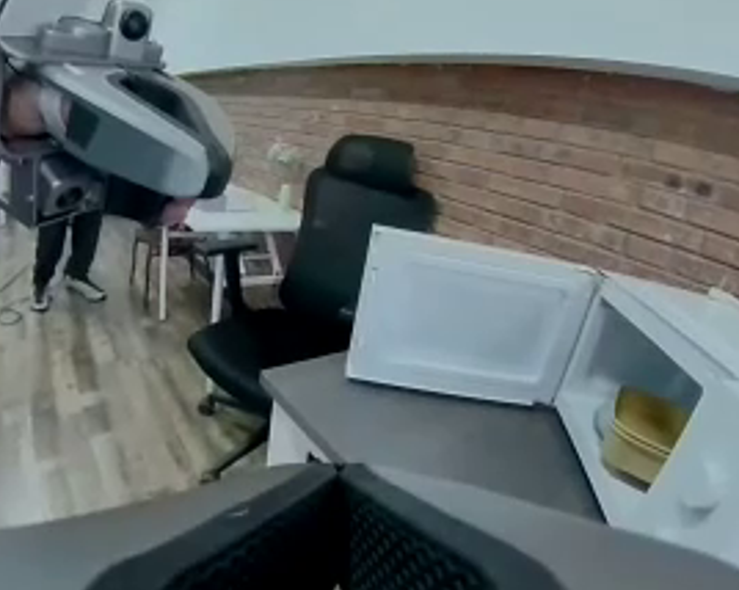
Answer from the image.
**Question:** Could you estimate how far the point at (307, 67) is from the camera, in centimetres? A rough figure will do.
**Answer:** 177 centimetres

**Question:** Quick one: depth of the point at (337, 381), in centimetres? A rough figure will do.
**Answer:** 66 centimetres

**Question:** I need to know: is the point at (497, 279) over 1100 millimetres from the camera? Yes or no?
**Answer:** No

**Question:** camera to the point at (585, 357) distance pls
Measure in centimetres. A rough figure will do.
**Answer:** 64 centimetres

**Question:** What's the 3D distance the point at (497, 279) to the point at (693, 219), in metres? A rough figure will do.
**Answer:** 0.60 metres

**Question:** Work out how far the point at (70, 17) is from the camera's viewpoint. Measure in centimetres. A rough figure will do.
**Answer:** 17 centimetres

